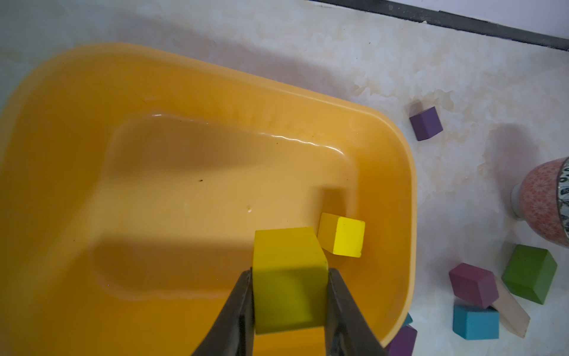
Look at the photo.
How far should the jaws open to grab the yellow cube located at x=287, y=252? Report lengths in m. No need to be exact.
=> 0.03 m.
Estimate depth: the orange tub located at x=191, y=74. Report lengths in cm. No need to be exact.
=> 12 cm.
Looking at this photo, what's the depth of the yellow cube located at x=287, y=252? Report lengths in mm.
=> 87 mm.
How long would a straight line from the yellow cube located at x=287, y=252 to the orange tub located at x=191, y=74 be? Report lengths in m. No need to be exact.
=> 0.11 m.
